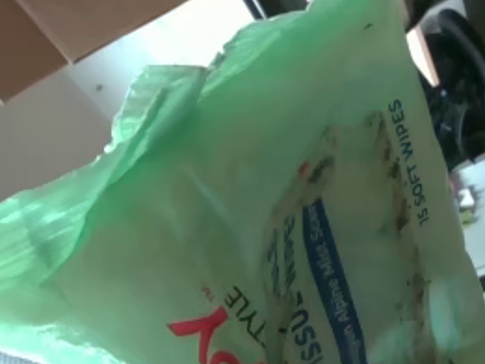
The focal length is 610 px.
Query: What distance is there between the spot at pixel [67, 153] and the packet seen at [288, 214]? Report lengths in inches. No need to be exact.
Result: It's about 98 inches.
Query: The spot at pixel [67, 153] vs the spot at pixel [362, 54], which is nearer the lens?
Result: The spot at pixel [362, 54] is in front.
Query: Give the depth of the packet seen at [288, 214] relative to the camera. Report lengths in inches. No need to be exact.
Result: Estimated at 3 inches.
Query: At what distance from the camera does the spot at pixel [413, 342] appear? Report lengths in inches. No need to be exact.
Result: Around 4 inches.
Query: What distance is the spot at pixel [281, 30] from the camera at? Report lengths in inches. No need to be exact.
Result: About 3 inches from the camera.
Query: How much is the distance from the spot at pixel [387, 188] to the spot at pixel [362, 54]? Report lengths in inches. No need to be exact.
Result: Straight line: 1 inch.
